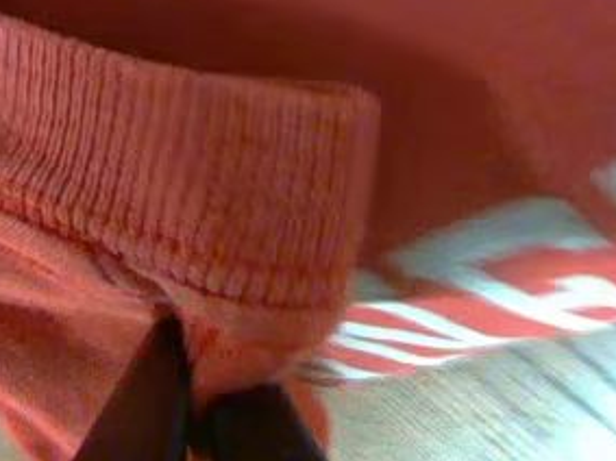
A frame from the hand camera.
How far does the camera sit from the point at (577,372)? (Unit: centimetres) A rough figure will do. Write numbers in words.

Sixteen centimetres

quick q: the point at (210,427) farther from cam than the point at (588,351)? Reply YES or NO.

NO

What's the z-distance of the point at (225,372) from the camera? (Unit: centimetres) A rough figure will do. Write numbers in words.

Eight centimetres

